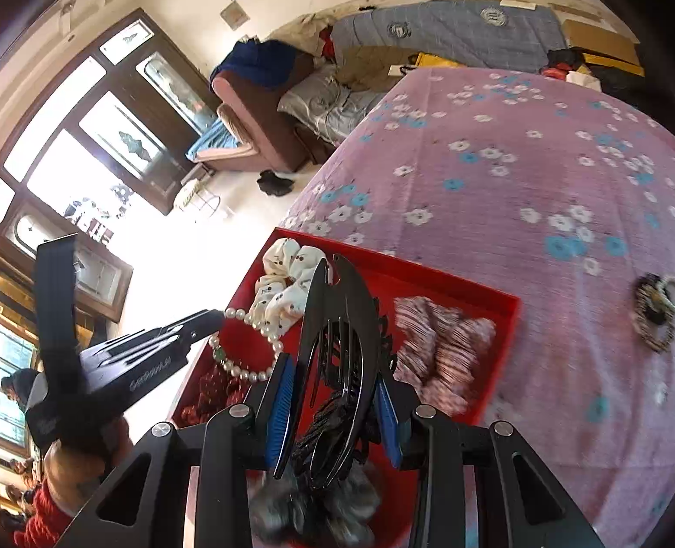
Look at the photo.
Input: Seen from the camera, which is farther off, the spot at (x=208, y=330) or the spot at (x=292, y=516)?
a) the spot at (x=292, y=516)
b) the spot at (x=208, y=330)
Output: b)
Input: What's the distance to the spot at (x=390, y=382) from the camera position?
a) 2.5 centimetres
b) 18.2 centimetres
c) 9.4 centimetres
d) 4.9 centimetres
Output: c)
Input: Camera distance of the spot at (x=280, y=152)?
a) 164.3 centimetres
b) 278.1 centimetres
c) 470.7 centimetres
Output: a)
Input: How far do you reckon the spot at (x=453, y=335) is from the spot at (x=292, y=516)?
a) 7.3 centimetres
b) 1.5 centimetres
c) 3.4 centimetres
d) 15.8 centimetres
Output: d)
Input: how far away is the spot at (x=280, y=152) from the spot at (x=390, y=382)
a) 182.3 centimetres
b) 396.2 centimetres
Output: a)
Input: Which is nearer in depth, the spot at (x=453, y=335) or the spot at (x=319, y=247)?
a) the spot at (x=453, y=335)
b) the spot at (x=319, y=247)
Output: a)
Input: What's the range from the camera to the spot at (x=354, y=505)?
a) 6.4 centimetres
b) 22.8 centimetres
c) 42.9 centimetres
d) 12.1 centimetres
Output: d)
